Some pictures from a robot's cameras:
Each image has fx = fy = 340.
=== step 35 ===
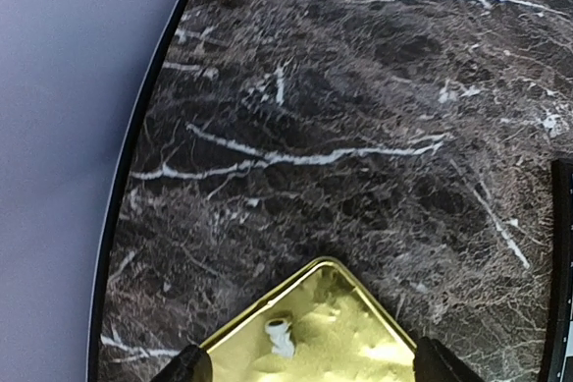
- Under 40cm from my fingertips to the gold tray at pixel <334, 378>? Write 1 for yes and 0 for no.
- 1
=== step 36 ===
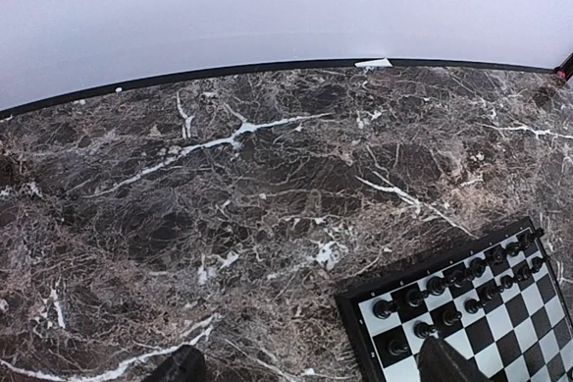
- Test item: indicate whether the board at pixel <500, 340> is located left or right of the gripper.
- Right
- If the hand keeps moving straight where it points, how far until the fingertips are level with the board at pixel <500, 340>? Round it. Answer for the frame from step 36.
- 13cm
